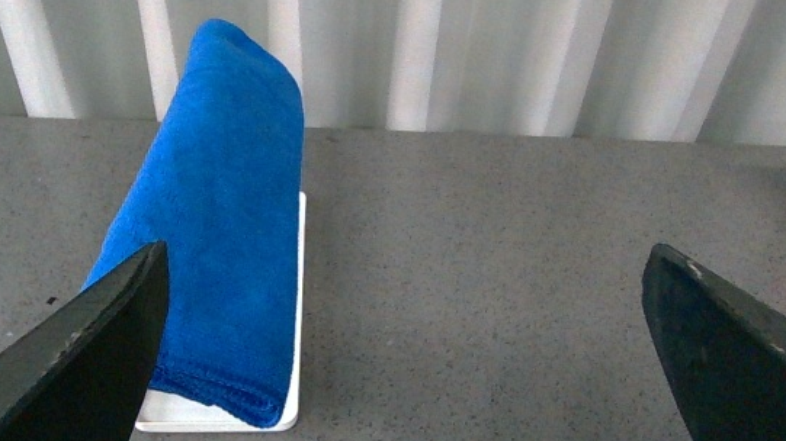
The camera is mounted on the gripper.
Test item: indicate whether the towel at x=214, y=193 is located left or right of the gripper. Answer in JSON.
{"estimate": "left"}
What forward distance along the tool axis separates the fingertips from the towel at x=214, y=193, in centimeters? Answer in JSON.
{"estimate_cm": 17.6}
